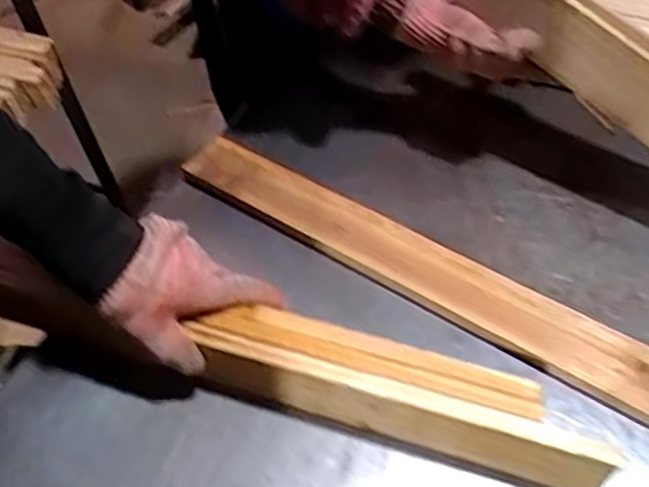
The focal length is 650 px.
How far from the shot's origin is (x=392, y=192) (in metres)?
0.649

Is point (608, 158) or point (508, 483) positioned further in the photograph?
point (608, 158)

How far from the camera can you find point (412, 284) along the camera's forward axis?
0.571m

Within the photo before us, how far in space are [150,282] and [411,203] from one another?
0.275 m

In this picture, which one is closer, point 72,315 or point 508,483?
point 508,483

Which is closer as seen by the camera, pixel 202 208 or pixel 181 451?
pixel 181 451

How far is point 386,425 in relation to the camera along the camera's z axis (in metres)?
0.492

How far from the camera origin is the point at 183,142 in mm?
1905

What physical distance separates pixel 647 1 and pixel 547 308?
0.396 m

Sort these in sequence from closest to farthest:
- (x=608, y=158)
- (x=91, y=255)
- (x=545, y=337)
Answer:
(x=91, y=255) < (x=545, y=337) < (x=608, y=158)

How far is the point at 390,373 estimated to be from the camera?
469mm

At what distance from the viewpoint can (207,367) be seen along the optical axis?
1.643 feet

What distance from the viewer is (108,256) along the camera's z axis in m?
0.466

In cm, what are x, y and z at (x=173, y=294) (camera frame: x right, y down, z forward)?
(-10.7, 3.7, 47.4)

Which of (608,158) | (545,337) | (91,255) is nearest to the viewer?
(91,255)

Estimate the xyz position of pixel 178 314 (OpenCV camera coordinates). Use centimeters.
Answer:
(-10.7, 5.2, 48.9)

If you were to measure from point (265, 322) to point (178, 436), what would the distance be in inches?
4.26

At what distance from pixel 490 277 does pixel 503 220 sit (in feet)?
0.256

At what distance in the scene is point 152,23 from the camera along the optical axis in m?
2.033

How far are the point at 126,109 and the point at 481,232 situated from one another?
1646 millimetres

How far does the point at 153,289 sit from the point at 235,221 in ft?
0.609

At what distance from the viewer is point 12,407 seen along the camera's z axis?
20.75 inches

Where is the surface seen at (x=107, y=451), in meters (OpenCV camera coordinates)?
(-0.163, 0.157, 0.504)
